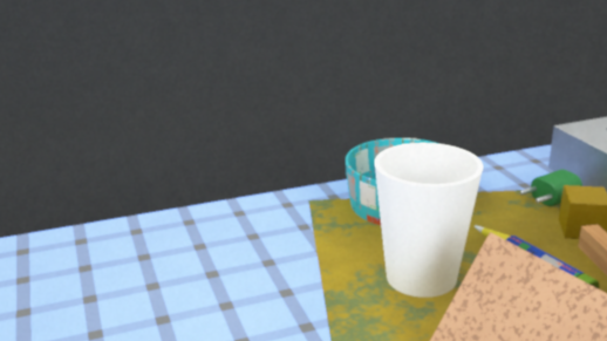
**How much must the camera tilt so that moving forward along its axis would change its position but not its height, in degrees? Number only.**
24

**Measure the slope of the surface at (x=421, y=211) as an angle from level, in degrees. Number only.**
83

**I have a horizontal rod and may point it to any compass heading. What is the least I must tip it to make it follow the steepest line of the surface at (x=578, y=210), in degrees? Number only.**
90

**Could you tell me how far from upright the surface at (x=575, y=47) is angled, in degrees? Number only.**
0

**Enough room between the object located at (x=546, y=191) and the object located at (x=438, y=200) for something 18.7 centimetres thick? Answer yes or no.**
no

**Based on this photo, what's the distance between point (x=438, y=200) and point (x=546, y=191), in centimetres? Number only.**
21.1

